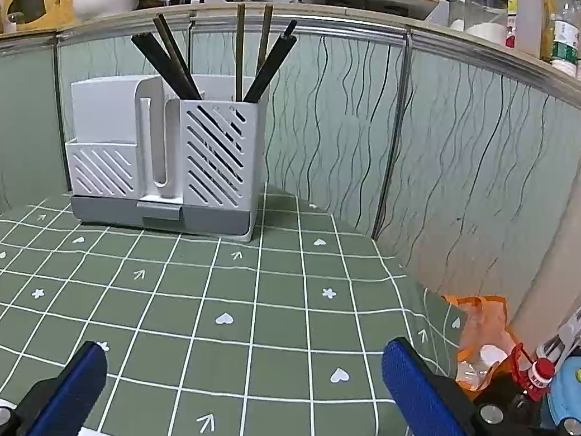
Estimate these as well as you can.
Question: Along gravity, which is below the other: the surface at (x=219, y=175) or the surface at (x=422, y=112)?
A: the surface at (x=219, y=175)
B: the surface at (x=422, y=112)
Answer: A

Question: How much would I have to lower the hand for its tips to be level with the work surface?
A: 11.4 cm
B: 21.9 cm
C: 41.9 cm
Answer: A

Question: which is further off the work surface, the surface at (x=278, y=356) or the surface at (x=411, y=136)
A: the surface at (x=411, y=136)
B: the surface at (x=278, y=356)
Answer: A

